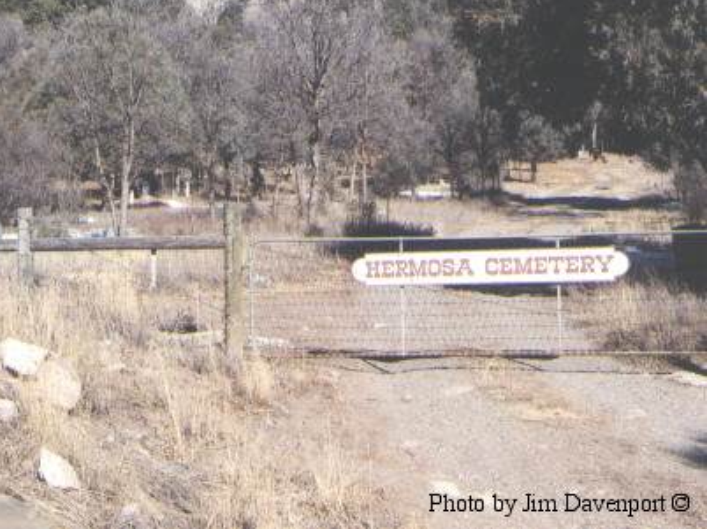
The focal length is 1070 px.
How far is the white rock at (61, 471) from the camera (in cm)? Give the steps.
Opposite edges: (38, 457), (80, 488)
Actual span ≈ 29.2 cm
Span in the image = √((80 - 38)² + (488 - 457)²) = 52 px
Depth = focal length · actual span / span in the image = 1070 · 29.2 / 52 = 600.8 cm
